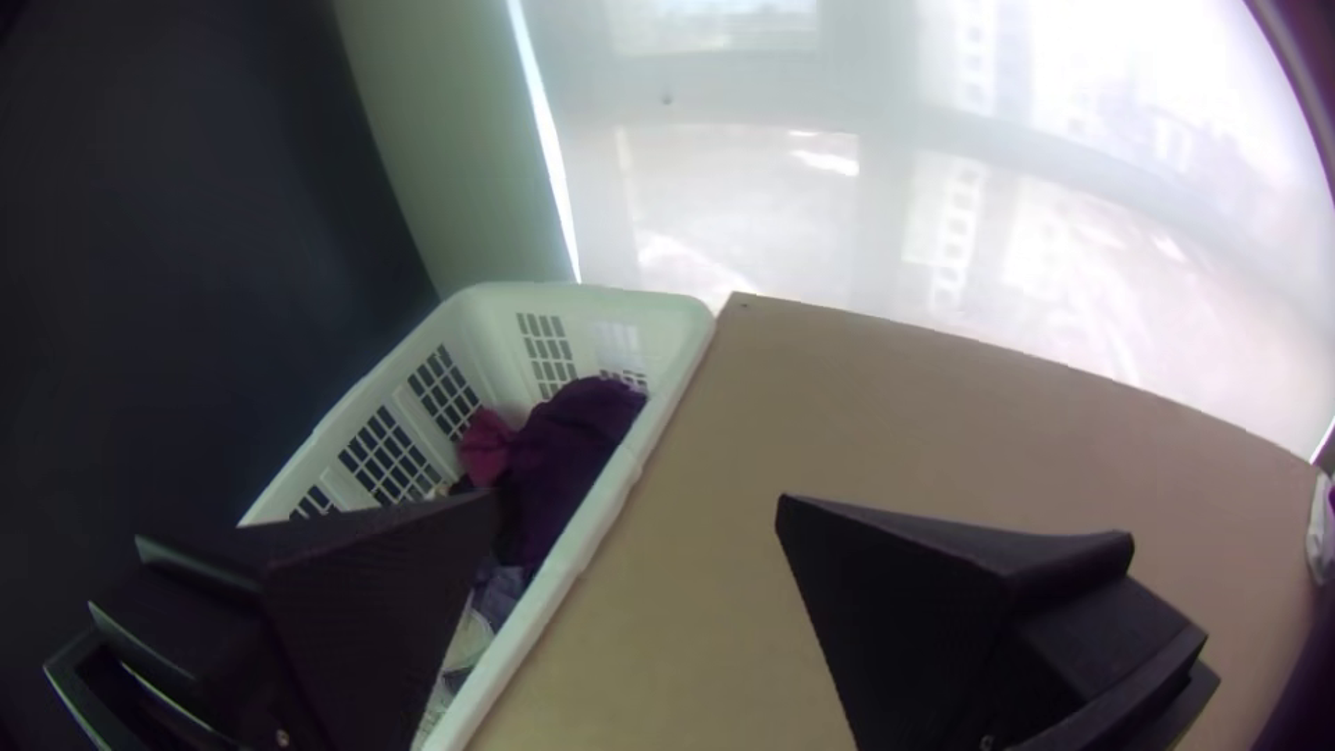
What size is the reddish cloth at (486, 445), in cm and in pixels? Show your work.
True size ≈ 10.2 cm
Opposite edges: (470, 479), (500, 419)
Size in the image = √((500 − 470)² + (479 − 419)²) = 67 px
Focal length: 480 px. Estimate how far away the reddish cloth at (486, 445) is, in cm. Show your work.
Depth = focal length × true size ÷ size in the image = 480 × 10.2 ÷ 67 = 73.1 cm
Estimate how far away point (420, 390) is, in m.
0.631
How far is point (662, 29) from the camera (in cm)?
53.4
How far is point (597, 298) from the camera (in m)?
0.589
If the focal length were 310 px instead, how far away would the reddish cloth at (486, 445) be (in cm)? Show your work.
Depth = focal length × true size ÷ size in the image = 310 × 10.2 ÷ 67 = 47.2 cm
